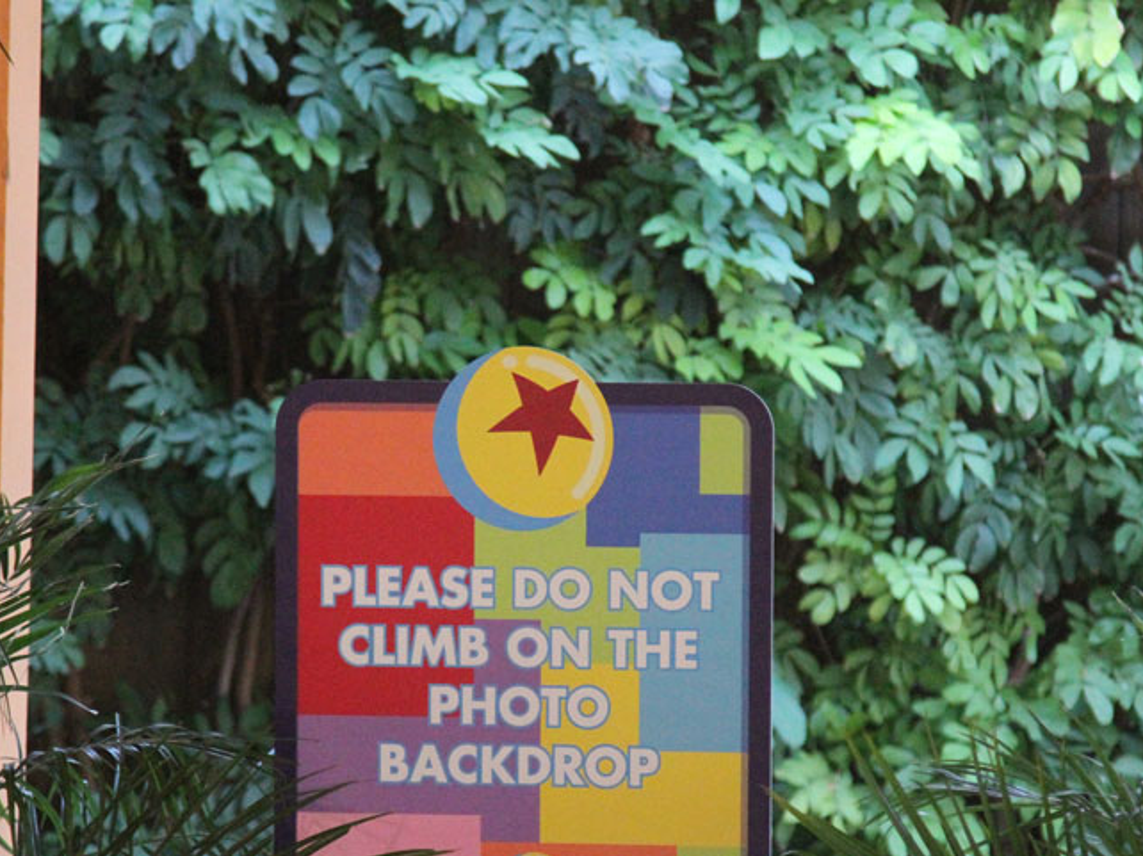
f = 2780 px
Tell me how far into the scene the dark border of sign located at (753, 630) sits, measured from the camera. I need it in metres. No need to be exact. Return JSON. -> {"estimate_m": 2.5}
From the camera, how far is the colorful sign located at (533, 641)? I need it in metres. No need to be exact. Return JSON. -> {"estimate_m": 2.5}
Between the colorful sign located at (533, 641) and the dark border of sign located at (753, 630), how far is it? I need it in metres. No need to be exact. Return JSON. -> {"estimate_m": 0.2}
